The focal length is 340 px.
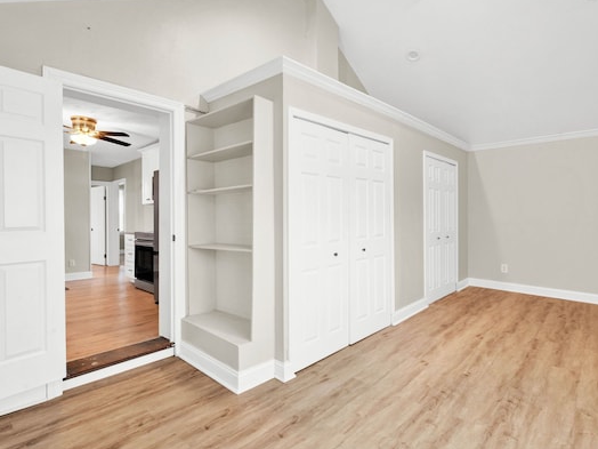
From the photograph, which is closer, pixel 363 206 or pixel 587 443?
pixel 587 443

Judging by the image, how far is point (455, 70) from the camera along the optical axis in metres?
4.12

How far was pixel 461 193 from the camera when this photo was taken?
17.9 ft

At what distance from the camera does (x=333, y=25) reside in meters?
3.96

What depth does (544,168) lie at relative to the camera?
4.97m

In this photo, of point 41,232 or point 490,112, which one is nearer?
point 41,232

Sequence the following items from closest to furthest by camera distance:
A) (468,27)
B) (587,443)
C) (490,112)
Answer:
(587,443) → (468,27) → (490,112)

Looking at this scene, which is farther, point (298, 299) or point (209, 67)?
point (209, 67)

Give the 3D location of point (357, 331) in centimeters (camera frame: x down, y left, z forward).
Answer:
(101, -56, 320)

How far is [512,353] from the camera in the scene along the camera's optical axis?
2.99 m

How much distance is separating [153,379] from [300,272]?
1334mm

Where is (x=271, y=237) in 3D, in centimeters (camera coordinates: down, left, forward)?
(9, 21, 256)

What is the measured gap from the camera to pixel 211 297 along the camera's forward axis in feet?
10.2

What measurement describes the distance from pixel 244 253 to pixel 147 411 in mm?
1208

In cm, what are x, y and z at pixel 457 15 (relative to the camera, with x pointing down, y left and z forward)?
(-217, -164, 348)

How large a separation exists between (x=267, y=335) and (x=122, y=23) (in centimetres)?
259

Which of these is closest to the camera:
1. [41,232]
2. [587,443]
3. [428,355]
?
[587,443]

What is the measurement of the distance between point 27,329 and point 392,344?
2798 millimetres

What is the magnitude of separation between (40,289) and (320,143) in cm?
220

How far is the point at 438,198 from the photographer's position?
4747 mm

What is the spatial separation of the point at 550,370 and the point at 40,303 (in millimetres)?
3687

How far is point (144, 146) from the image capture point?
6.31m

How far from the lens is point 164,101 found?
2770 mm
